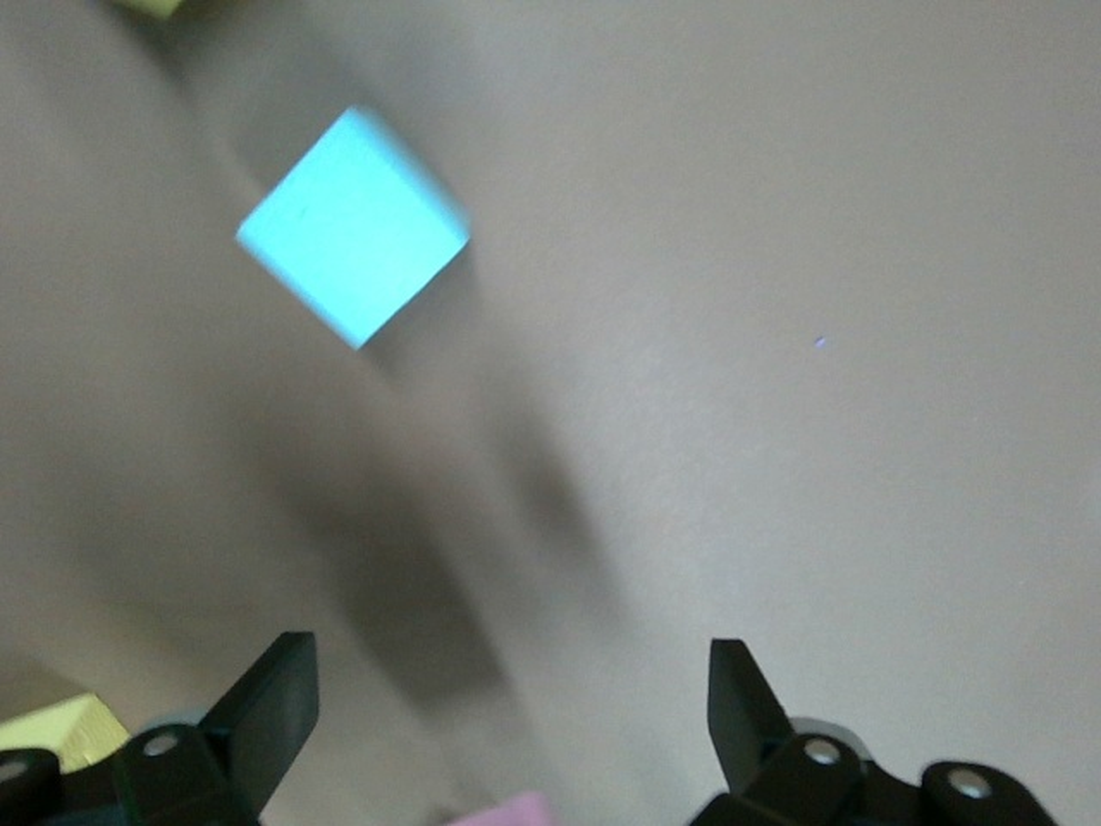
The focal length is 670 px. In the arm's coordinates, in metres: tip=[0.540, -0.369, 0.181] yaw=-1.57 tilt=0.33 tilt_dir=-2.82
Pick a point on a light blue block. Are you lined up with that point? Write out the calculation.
Light blue block: at (356, 228)
Going straight down, the gripper lands at: (492, 399)
Gap right in the picture ~ -0.045 m
Gap up in the picture ~ 0.093 m
Picture right, in the arm's axes = (cos(yaw), sin(yaw)) = (cos(-1.57), sin(-1.57)) = (0.001, -1.000)
Picture up, in the arm's axes = (-sin(yaw), cos(yaw)) = (1.000, 0.001)
Move = gap right * picture right + gap up * picture up = -0.045 * (0.001, -1.000) + 0.093 * (1.000, 0.001) = (0.093, 0.045) m
New position = tip + move = (0.540, -0.369) + (0.093, 0.045) = (0.633, -0.324) m
Distance to move = sqrt(0.093**2 + 0.045**2) = 0.103 m
Lined up (within 0.02 m)? 0.103 >= 0.02, so no
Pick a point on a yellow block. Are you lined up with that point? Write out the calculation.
Yellow block: at (78, 730)
Going straight down, the gripper lands at: (492, 399)
Gap right in the picture ~ -0.240 m
Gap up in the picture ~ -0.174 m
Picture right, in the arm's axes = (cos(yaw), sin(yaw)) = (cos(-1.57), sin(-1.57)) = (0.001, -1.000)
Picture up, in the arm's axes = (-sin(yaw), cos(yaw)) = (1.000, 0.001)
Move = gap right * picture right + gap up * picture up = -0.240 * (0.001, -1.000) + (-0.174) * (1.000, 0.001) = (-0.174, 0.240) m
New position = tip + move = (0.540, -0.369) + (-0.174, 0.240) = (0.366, -0.129) m
Distance to move = sqrt((-0.174)**2 + 0.240**2) = 0.296 m
Lined up (within 0.02 m)? 0.296 >= 0.02, so no
